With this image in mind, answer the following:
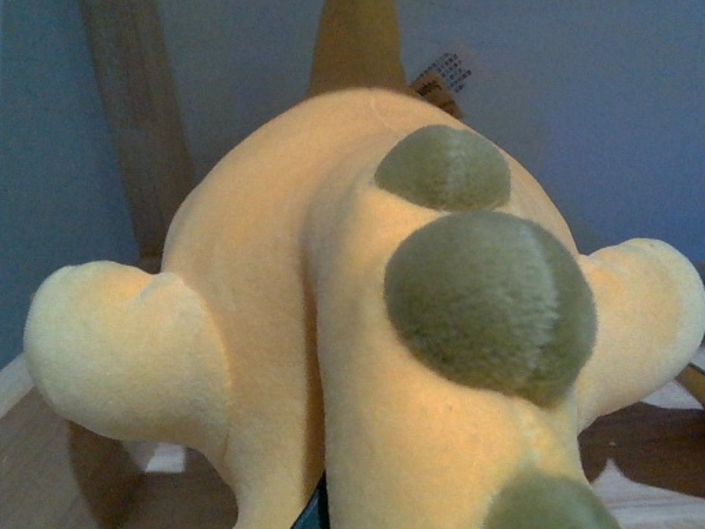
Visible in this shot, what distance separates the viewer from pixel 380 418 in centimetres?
6.4

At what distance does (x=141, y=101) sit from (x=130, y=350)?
0.835 feet

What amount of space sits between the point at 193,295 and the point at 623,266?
11.4 cm

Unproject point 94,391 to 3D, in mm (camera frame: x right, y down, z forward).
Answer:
(-54, 26, 114)

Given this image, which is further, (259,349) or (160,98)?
(160,98)

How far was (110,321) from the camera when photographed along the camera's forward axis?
4.60 inches

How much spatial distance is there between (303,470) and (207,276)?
0.047 meters

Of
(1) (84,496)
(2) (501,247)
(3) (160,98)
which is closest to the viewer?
(2) (501,247)

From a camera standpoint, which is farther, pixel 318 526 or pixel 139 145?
pixel 139 145

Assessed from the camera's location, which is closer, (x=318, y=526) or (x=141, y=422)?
(x=318, y=526)

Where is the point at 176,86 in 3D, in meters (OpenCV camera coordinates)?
(-0.107, -0.108, 0.332)

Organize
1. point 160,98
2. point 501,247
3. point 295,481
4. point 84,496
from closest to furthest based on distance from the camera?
point 501,247 → point 295,481 → point 84,496 → point 160,98

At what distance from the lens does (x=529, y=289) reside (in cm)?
5.8

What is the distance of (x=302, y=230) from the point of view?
0.356ft

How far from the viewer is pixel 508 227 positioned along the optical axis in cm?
6.2

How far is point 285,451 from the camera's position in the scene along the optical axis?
10.8 cm

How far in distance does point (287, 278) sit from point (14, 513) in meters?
0.117

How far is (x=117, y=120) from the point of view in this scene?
327 millimetres

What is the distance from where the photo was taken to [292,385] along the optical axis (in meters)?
0.108

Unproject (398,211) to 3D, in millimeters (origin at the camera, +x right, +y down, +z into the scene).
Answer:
(6, -7, 75)

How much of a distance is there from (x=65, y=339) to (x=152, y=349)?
19 millimetres

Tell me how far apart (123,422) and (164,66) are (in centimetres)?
26.7

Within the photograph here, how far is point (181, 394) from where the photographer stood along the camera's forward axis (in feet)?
0.375
